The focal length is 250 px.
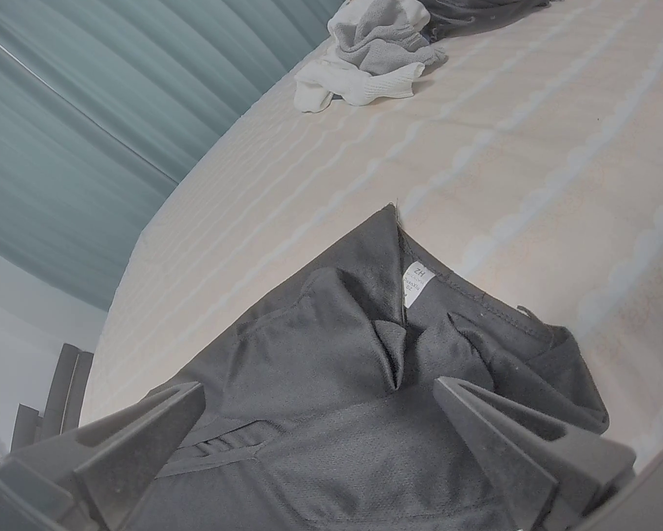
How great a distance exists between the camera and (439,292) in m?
0.161

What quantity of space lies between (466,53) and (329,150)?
25.2 centimetres

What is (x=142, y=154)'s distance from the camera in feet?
4.057

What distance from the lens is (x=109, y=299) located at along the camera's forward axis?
1.852 metres

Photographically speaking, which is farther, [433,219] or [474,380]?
[433,219]

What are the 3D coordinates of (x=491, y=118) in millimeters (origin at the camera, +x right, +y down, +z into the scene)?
(155, -137, 198)

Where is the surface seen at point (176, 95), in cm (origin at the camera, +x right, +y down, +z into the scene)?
(-86.4, -96.8, 109.9)

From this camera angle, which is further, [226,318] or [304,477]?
[226,318]

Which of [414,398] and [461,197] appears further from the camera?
[461,197]

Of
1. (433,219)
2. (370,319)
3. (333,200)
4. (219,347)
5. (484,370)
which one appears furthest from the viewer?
(333,200)

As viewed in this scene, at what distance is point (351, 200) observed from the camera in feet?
0.849

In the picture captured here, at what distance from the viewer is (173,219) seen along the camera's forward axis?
0.792 m

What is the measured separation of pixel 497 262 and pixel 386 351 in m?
0.091

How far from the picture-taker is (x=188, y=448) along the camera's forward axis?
0.696ft

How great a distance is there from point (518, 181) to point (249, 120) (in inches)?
38.40

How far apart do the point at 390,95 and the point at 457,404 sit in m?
0.361

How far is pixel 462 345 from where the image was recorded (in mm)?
130

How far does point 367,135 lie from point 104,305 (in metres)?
2.794

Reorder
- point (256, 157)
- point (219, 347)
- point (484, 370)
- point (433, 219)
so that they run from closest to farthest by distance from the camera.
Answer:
1. point (484, 370)
2. point (433, 219)
3. point (219, 347)
4. point (256, 157)

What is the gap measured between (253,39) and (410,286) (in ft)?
5.223

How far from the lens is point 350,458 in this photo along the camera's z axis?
0.123 m

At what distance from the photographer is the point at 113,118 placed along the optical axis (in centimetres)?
102.2

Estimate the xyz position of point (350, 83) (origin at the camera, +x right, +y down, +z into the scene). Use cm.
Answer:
(3.4, -27.8, 33.5)
